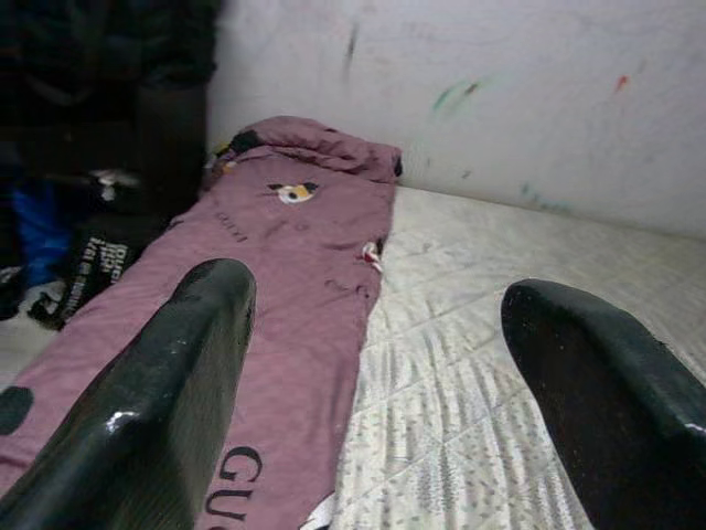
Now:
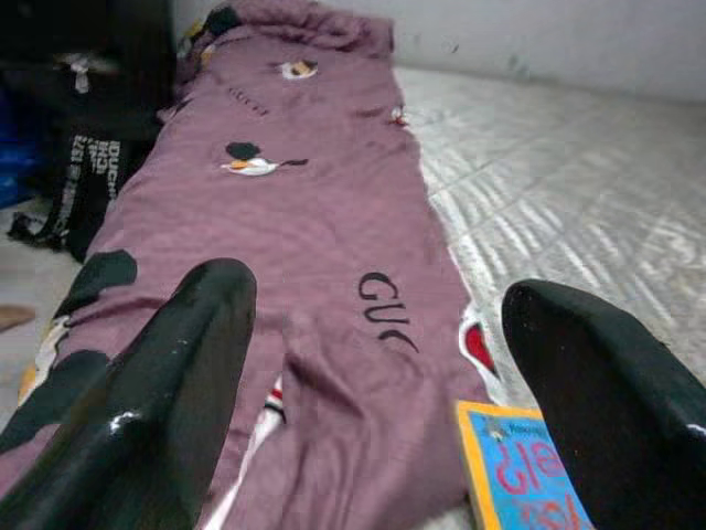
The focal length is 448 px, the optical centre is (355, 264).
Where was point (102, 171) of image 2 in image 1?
[107, 270]
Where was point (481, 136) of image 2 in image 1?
[458, 275]
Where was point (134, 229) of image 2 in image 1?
[54, 364]
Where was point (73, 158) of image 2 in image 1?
[85, 256]
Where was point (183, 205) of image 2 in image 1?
[110, 342]
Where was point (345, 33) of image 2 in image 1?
[354, 158]
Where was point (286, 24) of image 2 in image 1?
[300, 147]
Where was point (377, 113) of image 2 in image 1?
[350, 246]
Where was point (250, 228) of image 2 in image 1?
hidden
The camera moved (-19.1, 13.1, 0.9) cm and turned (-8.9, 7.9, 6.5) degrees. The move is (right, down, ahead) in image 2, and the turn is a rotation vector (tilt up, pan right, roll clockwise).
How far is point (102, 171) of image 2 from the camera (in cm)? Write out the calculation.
Match in image 1: (107, 270)
Lens distortion: small
Without the rotation = (107, 270) rotated by (8.9, -7.9, -6.5) degrees = (16, 232)
Shift in x = 16 - 102 = -86 px
Pixels from centre = 16 - 355 = -339 px
Depth = (focal length * move right - pixels from centre * move ahead) / shift = (448 * (-19.1) - (-339) * 0.9) / (-86) = (-8556.8 - (-305.1)) / (-86) = -8251.7 / (-86) = 96.0 cm
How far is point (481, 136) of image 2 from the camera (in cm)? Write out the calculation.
Match in image 1: (458, 275)
Lens distortion: small
Without the rotation = (458, 275) rotated by (8.9, -7.9, -6.5) degrees = (392, 197)
Shift in x = 392 - 481 = -89 px
Pixels from centre = 392 - 355 = 37 px
Depth = (focal length * move right - pixels from centre * move ahead) / shift = (448 * (-19.1) - 37 * 0.9) / (-89) = (-8556.8 - 33.3) / (-89) = -8590.1 / (-89) = 96.5 cm
